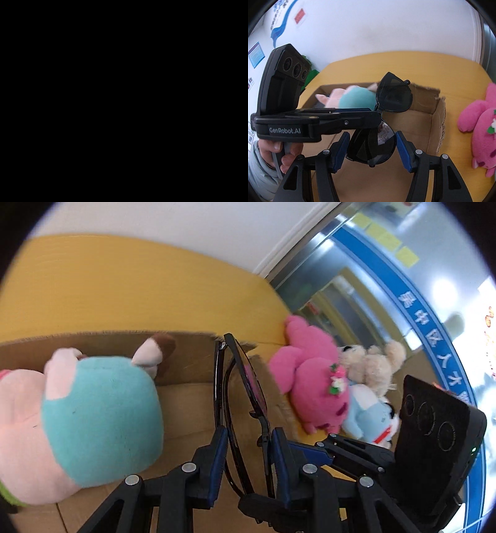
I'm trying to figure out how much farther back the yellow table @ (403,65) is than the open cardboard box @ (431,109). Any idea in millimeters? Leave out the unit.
216

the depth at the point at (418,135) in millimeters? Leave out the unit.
200

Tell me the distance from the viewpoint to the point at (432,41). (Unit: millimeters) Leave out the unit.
381

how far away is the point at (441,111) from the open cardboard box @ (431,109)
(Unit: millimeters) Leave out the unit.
46

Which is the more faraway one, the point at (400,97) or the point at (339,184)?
point at (339,184)

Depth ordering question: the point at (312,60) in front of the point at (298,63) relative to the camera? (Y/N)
N

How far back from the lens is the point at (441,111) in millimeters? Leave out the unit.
156

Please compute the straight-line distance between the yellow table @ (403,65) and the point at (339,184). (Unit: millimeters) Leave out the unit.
529

